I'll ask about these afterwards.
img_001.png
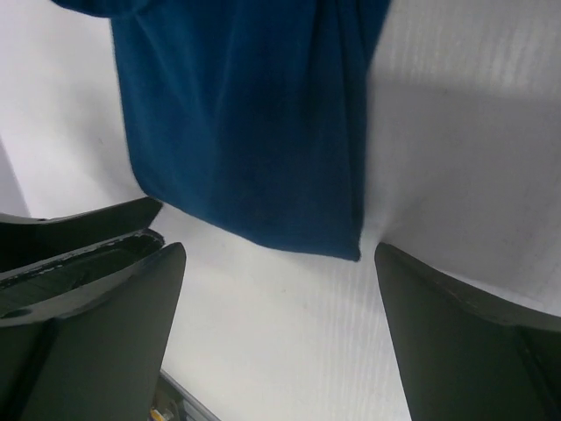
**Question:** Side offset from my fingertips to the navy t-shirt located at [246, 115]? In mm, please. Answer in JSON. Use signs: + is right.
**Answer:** {"right_mm": -13}

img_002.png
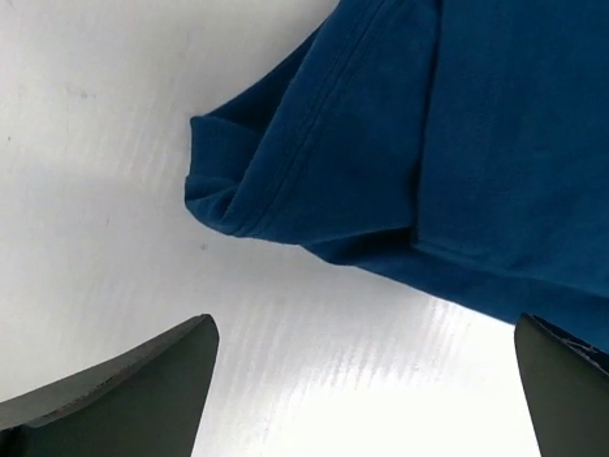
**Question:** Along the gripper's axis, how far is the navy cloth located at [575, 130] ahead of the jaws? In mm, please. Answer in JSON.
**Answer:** {"result_mm": 74}

